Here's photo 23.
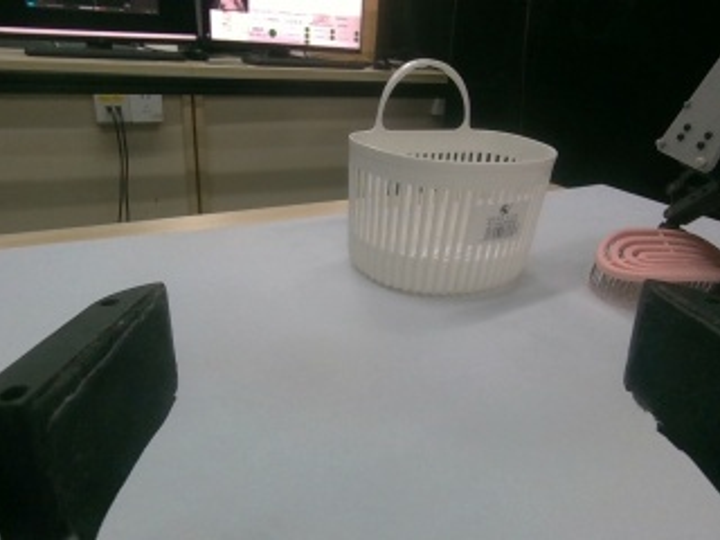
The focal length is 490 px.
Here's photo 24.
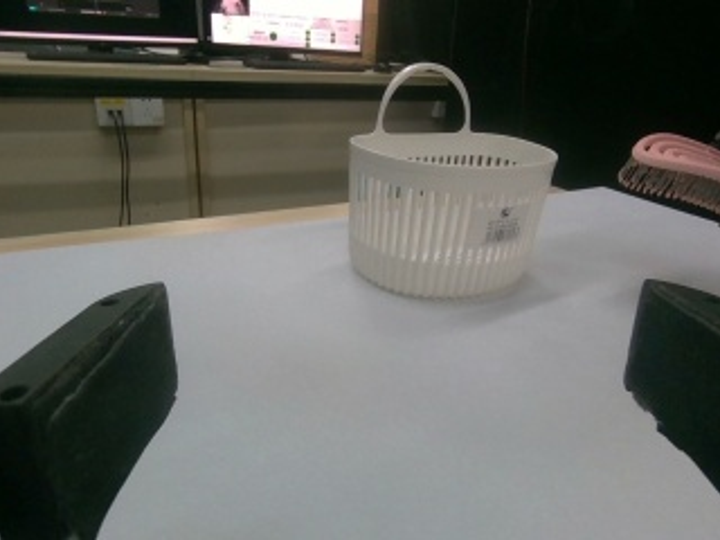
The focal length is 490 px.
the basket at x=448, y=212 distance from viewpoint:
12.9 inches.
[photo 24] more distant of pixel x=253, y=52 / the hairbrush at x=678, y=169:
Pixel x=253, y=52.
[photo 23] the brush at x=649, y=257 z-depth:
14.8 inches.
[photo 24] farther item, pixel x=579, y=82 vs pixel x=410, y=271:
Pixel x=579, y=82.
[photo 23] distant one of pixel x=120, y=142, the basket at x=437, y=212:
Pixel x=120, y=142.
